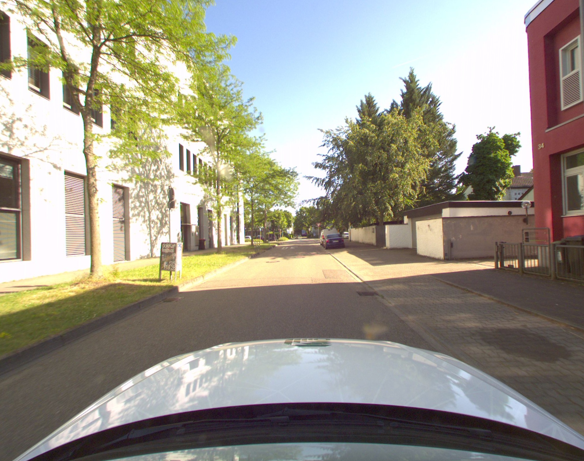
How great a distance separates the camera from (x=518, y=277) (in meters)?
7.36

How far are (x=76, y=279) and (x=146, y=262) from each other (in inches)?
241

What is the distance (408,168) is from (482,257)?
959 cm

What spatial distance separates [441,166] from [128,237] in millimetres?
26375

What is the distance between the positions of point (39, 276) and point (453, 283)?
46.4ft

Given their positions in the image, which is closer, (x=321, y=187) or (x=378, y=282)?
(x=378, y=282)

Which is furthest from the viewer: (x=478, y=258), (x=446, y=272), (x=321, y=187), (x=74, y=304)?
(x=321, y=187)

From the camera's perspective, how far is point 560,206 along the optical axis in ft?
27.8

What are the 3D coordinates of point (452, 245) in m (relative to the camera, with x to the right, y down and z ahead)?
(7.26, 0.69, 12.42)

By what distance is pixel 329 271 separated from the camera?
442 inches

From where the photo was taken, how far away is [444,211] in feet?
49.9

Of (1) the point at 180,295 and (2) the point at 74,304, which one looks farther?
(1) the point at 180,295

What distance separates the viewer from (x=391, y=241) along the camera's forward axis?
2070cm

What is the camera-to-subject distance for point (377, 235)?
2447 cm

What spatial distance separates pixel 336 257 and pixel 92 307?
13.2 metres

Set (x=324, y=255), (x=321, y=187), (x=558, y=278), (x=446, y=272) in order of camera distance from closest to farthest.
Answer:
(x=558, y=278) → (x=446, y=272) → (x=324, y=255) → (x=321, y=187)

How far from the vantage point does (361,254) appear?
58.4 ft

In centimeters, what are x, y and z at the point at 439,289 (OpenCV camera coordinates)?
(371, 148, 690)

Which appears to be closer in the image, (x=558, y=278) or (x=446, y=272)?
(x=558, y=278)

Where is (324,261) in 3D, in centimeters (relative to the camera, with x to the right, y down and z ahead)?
(180, 166, 1529)

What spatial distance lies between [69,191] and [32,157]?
7.50 feet

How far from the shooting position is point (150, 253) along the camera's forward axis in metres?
19.2

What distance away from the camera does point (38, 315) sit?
17.7ft
